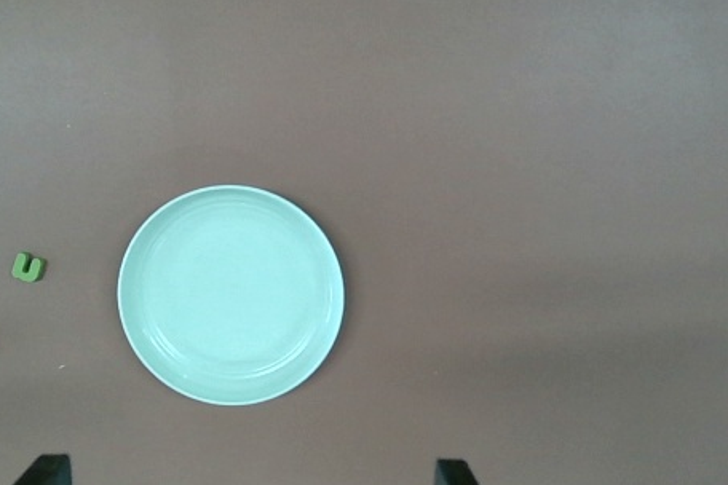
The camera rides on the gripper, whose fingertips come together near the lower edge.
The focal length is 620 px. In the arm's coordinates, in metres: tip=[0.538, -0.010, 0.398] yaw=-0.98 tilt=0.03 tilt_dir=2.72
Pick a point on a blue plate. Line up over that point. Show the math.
Blue plate: pixel (229, 278)
Where the gripper would land: (294, 256)
Gap right in the picture ≈ -0.060 m
Gap up in the picture ≈ -0.019 m
Picture right, in the arm's axes = (cos(yaw), sin(yaw)) = (cos(-0.98), sin(-0.98)) = (0.557, -0.830)
Picture up, in the arm's axes = (-sin(yaw), cos(yaw)) = (0.830, 0.557)
Move = gap right × picture right + gap up × picture up = -0.060 × (0.557, -0.830) + (-0.019) × (0.830, 0.557) = (-0.049, 0.039) m
New position = tip + move = (0.538, -0.010) + (-0.049, 0.039) = (0.489, 0.029) m
Distance to move = √((-0.049)² + 0.039²) = 0.063 m
Lined up to begin with (within 0.02 m)? 0.063 ≥ 0.02, so no
